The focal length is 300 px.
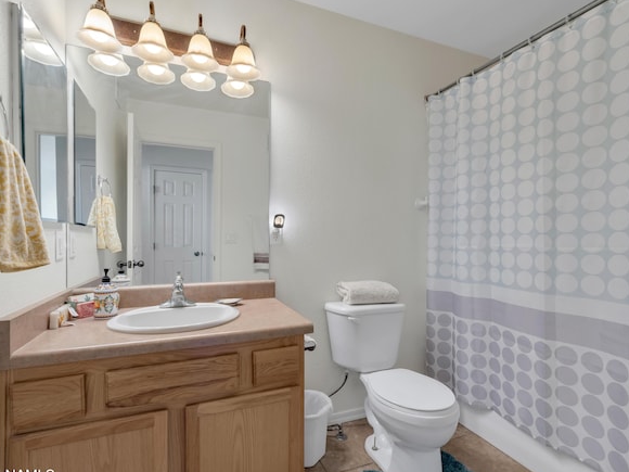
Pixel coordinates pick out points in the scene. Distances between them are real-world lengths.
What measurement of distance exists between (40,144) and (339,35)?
1704 millimetres

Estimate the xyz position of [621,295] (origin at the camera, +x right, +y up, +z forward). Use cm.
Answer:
(116, -23, 119)

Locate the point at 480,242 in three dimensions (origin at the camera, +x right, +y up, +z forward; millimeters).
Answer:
(941, -38, 1758)

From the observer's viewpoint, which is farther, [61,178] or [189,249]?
[189,249]

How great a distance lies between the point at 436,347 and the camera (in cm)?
206

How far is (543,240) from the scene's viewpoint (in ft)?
4.73

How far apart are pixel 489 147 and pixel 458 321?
1.04m

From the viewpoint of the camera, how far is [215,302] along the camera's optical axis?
1.54m

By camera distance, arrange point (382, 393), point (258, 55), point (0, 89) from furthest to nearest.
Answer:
1. point (258, 55)
2. point (382, 393)
3. point (0, 89)

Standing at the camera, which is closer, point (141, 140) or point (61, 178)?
point (61, 178)

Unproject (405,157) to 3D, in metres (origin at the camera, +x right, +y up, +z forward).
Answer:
(0.62, 0.54, 2.12)

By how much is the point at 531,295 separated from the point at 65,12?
8.39ft

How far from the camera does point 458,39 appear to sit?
218cm

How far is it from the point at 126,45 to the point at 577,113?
6.83ft

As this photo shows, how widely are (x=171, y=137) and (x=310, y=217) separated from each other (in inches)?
34.3

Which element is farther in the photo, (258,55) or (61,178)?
(258,55)

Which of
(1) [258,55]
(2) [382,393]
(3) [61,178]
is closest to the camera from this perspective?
(3) [61,178]

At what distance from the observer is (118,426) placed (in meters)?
0.94

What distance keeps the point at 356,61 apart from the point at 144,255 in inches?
67.8

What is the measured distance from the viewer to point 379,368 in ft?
5.88

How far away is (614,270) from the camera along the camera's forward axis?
47.8 inches

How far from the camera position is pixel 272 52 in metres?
1.75

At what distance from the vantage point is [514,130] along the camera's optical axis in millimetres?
1603
